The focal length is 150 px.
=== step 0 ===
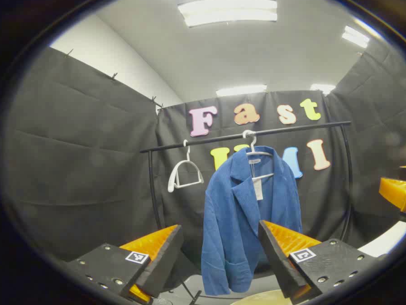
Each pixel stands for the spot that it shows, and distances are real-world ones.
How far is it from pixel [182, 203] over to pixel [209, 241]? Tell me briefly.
~0.82 m
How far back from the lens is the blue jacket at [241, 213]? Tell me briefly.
0.40 m or so.
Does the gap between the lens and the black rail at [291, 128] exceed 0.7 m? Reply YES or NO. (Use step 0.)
NO.
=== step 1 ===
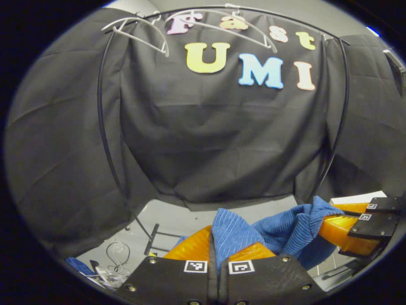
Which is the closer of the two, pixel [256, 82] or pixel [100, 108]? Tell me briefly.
Looks like pixel [100, 108].
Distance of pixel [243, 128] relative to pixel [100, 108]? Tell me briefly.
Straight line: 0.88 m.
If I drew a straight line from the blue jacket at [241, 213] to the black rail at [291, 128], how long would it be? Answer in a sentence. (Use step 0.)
The distance is about 0.40 m.
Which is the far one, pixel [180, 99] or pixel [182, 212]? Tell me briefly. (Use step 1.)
Probably pixel [182, 212].
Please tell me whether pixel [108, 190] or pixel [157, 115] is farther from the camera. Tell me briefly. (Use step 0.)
pixel [157, 115]
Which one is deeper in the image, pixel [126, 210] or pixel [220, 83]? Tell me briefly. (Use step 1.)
Pixel [126, 210].
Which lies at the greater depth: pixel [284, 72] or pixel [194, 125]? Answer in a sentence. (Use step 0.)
Pixel [284, 72] is more distant.
